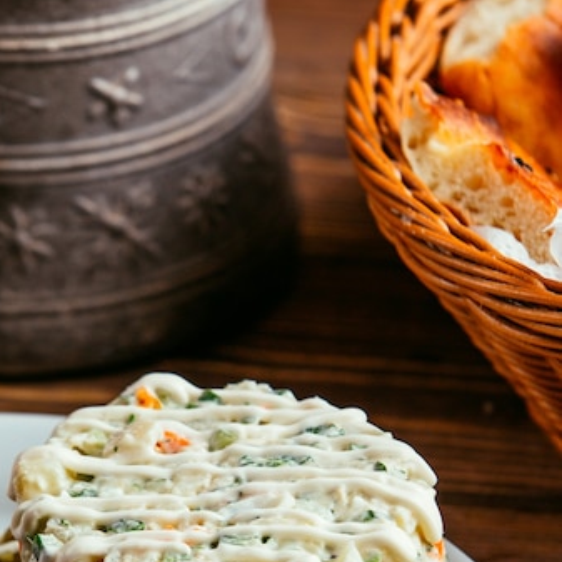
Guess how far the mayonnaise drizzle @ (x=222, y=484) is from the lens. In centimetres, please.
45.2cm
